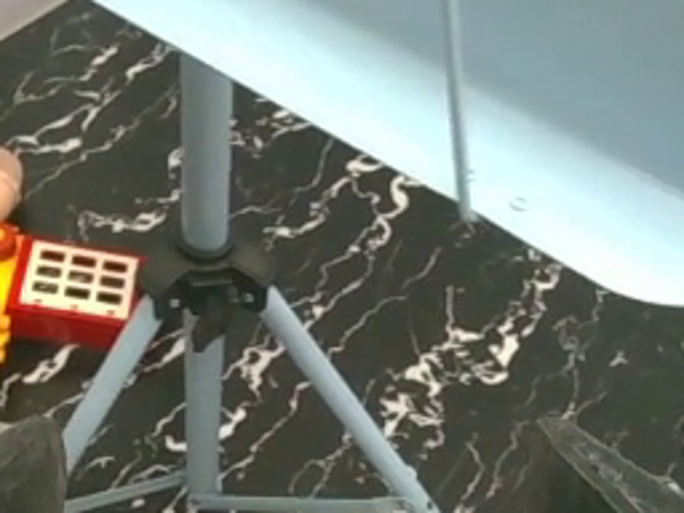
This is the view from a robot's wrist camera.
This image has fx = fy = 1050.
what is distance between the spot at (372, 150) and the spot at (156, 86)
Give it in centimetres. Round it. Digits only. 71
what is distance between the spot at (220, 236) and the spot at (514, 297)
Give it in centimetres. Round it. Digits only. 40
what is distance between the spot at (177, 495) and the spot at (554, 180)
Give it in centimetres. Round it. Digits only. 48
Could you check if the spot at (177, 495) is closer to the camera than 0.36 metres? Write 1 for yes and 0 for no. 0
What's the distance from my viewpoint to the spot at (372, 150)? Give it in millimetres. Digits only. 244
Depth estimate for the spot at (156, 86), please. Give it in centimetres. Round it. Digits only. 92
